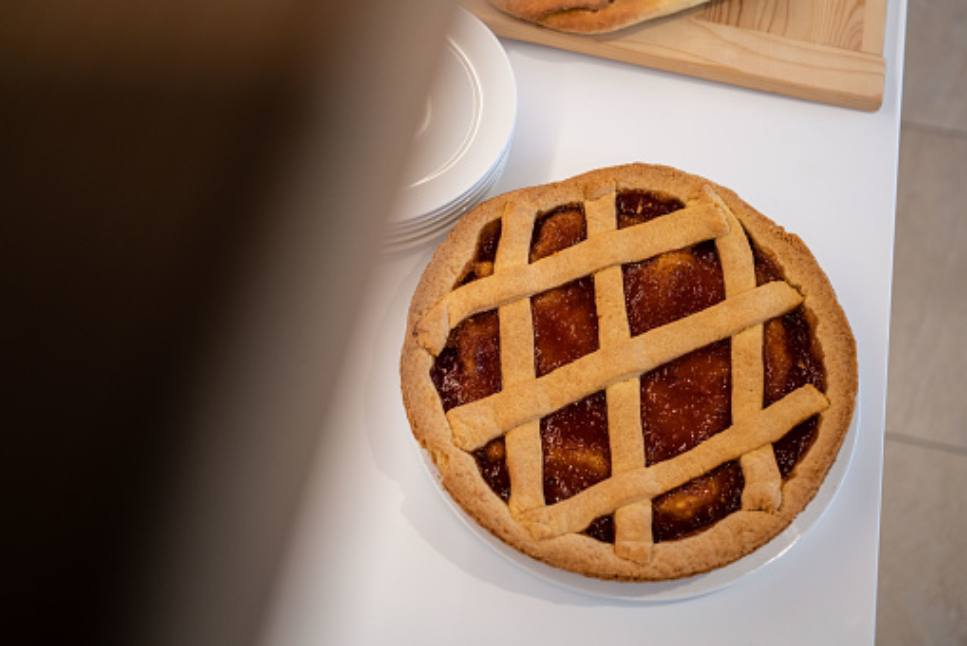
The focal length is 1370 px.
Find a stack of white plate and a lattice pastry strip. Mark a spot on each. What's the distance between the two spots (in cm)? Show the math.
Stack of white plate: at (456, 135), depth ≈ 87.3 cm
Lattice pastry strip: at (620, 392), depth ≈ 83.8 cm
Offset in the image plane ≈ 19.0 cm
Depth offset = 87.3 - 83.8 = 3.5 cm
Total distance = √(offset in the image plane² + depth offset²) = √(19.0² + 3.5²) = 19.3 cm
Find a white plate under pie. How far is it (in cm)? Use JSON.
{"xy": [681, 584], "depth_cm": 83.9}
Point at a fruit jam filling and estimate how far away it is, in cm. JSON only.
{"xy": [663, 390], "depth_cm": 84.8}
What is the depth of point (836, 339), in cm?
85.9
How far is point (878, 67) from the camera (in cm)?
96.9
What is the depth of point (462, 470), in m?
0.827
